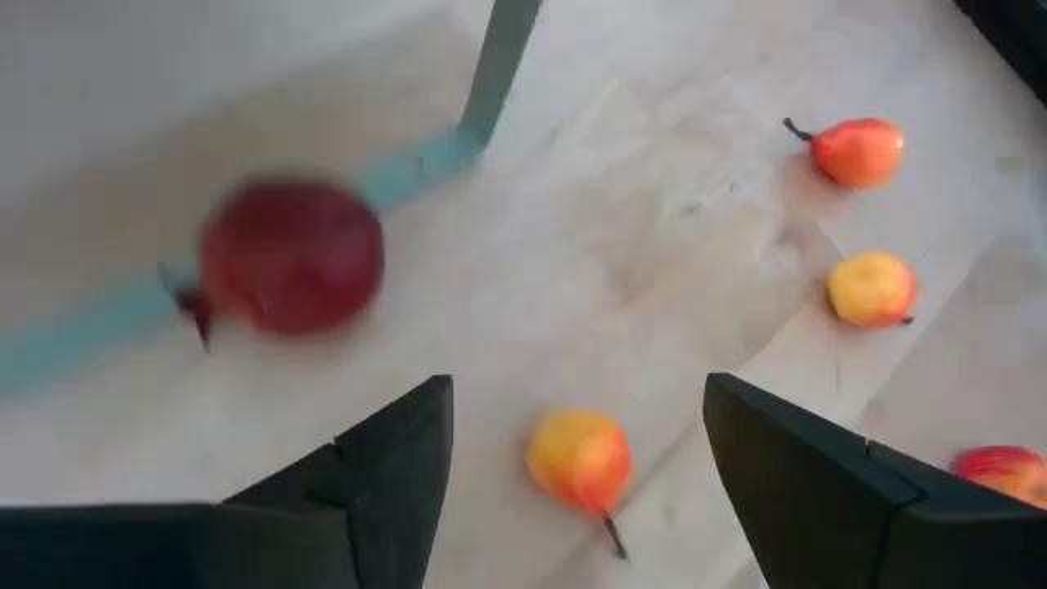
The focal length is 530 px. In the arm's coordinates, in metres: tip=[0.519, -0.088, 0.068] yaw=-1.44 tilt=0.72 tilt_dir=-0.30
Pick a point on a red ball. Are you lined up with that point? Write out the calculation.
Red ball: pixel (292, 257)
Going straight down, the gripper lands at: (489, 415)
Error right in the image ≈ -0.060 m
Error up in the image ≈ 0.033 m
Image right, in the arm's axes = (cos(yaw), sin(yaw)) = (cos(-1.44), sin(-1.44)) = (0.130, -0.991)
Image up, in the arm's axes = (-sin(yaw), cos(yaw)) = (0.991, 0.130)
Move = error right × image right + error up × image up = -0.060 × (0.130, -0.991) + 0.033 × (0.991, 0.130) = (0.025, 0.064) m
Goal = tip + move = (0.519, -0.088) + (0.025, 0.064) = (0.544, -0.024) m
Length of the move = √(0.025² + 0.064²) = 0.069 m
Lined up (within 0.02 m)? 0.069 ≥ 0.02, so no
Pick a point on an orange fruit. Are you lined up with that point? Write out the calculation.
Orange fruit: pixel (579, 462)
Going straight down, the gripper lands at: (489, 415)
Error right in the image ≈ 0.019 m
Error up in the image ≈ -0.014 m
Image right, in the arm's axes = (cos(yaw), sin(yaw)) = (cos(-1.44), sin(-1.44)) = (0.130, -0.991)
Image up, in the arm's axes = (-sin(yaw), cos(yaw)) = (0.991, 0.130)
Move = error right × image right + error up × image up = 0.019 × (0.130, -0.991) + (-0.014) × (0.991, 0.130) = (-0.011, -0.021) m
Goal = tip + move = (0.519, -0.088) + (-0.011, -0.021) = (0.508, -0.109) m
Length of the move = √((-0.011)² + (-0.021)²) = 0.024 m
Lined up (within 0.02 m)? 0.024 ≥ 0.02, so no
